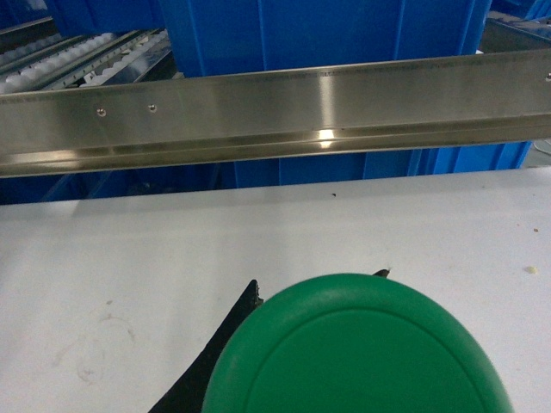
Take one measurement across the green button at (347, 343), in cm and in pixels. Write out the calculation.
True size ≈ 5.6 cm
Endpoints: (227, 343), (477, 343)
Apparent size = 477 − 227 = 250 px
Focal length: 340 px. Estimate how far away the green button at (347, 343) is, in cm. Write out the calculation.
Depth = focal length × true size / apparent size = 340 × 5.6 / 250 = 7.6 cm
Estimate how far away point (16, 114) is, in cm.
36.8
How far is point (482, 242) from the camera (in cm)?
40.1
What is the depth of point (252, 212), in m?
0.457
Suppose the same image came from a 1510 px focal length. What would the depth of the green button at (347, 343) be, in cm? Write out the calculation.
Depth = focal length × true size / apparent size = 1510 × 5.6 / 250 = 33.8 cm
